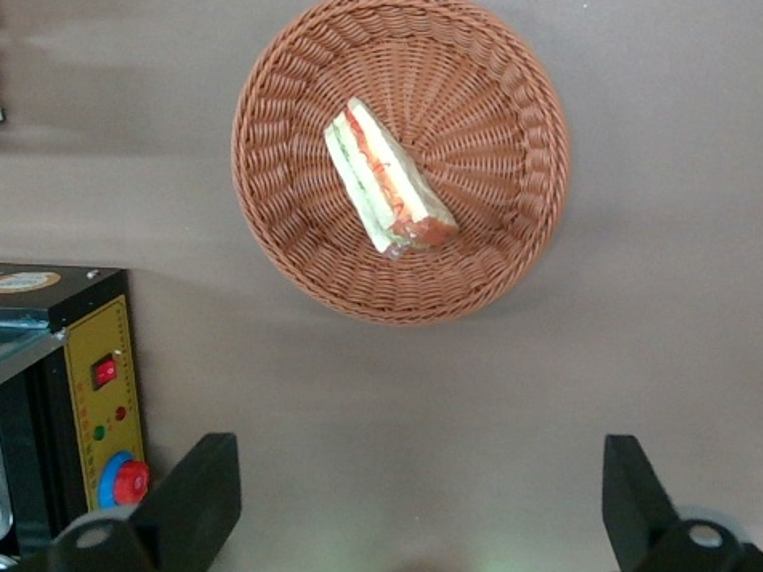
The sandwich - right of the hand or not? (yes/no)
No.
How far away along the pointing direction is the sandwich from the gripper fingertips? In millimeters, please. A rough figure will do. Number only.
347
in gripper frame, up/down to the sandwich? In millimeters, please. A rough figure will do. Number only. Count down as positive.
-47
